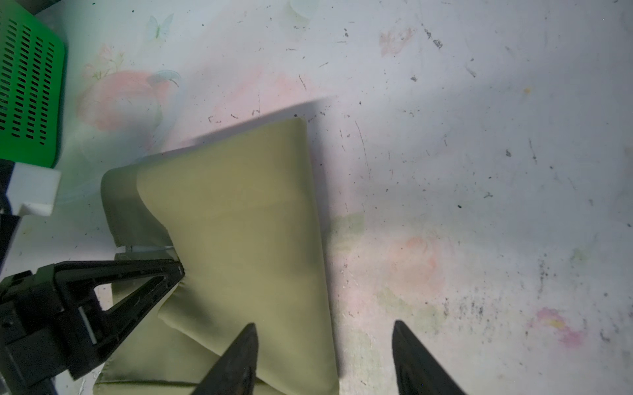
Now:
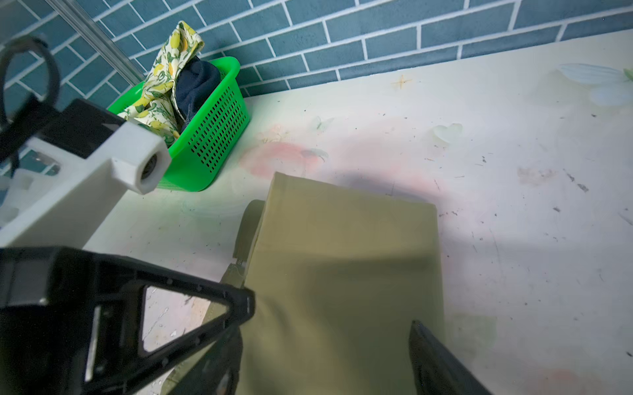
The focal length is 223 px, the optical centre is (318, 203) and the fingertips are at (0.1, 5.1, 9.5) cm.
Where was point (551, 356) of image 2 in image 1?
[405, 229]
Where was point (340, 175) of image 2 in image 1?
[200, 100]
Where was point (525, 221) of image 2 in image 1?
[386, 101]
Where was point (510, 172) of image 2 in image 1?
[372, 43]
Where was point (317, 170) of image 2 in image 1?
[172, 100]
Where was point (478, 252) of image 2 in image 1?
[346, 152]
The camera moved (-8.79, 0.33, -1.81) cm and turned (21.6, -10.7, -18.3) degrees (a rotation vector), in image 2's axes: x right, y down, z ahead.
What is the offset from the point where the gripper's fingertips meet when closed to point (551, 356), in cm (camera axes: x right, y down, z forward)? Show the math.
Same point in image 1: (405, 229)
Lens distortion: small
With the camera's turn undone = (405, 229) rotated by (-21.6, 10.7, 18.3) degrees = (444, 373)
Shift in x = 444 − 551 = -107 px
Pixels from centre = 444 − 318 = 126 px
Depth = (focal length × move right − pixels from centre × move ahead) / shift = (223 × (-8.79) − 126 × (-1.81)) / (-107) = (-1960.17 − (-228.06)) / (-107) = -1732.11 / (-107) = 16.2 cm
Right of the camera ≈ 17.1 cm
Down from the camera ≈ 10.4 cm
Offset = (right, down, depth) − fingertips = (17.1, 10.4, 16.2) − (0.1, 5.1, 9.5) = (17.0, 5.3, 6.7) cm
Between the fingers? no
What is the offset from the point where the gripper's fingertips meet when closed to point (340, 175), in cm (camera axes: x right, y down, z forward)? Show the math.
Same point in image 1: (200, 100)
Lens distortion: small
With the camera's turn undone = (200, 100) rotated by (-21.6, 10.7, 18.3) degrees = (277, 173)
Shift in x = 277 − 340 = -63 px
Pixels from centre = 277 − 318 = -41 px
Depth = (focal length × move right − pixels from centre × move ahead) / shift = (223 × (-8.79) − (-41) × (-1.81)) / (-63) = (-1960.17 − 74.21) / (-63) = -2034.38 / (-63) = 32.3 cm
Right of the camera ≈ 3.2 cm
Down from the camera ≈ -3.8 cm
Offset = (right, down, depth) − fingertips = (3.2, -3.8, 32.3) − (0.1, 5.1, 9.5) = (3.1, -8.9, 22.8) cm
Between the fingers? no
